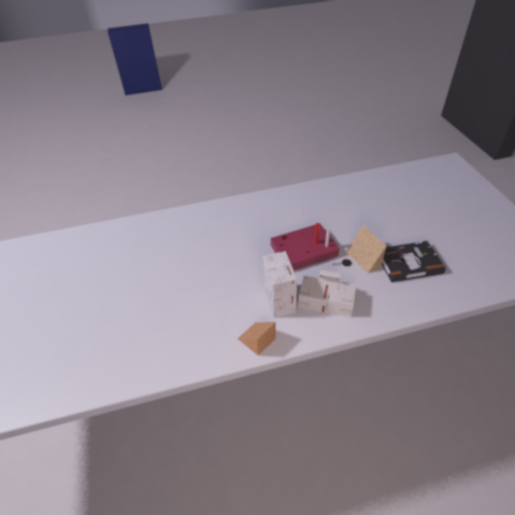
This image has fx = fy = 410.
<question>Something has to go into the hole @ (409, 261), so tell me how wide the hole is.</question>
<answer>~5.2 centimetres</answer>
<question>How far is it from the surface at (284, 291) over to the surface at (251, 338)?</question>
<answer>~12.6 centimetres</answer>
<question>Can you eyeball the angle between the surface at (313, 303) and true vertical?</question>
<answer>~1°</answer>
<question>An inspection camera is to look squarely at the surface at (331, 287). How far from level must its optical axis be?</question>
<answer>~90°</answer>
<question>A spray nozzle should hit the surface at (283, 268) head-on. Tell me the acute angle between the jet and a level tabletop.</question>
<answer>~90°</answer>
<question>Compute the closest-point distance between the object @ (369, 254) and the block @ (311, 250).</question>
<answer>~2.6 centimetres</answer>
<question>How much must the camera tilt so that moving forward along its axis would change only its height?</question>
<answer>~44°</answer>
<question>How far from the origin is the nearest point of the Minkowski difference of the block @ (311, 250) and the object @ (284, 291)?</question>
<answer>~4.2 centimetres</answer>
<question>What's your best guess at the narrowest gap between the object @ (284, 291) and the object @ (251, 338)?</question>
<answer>~3.9 centimetres</answer>
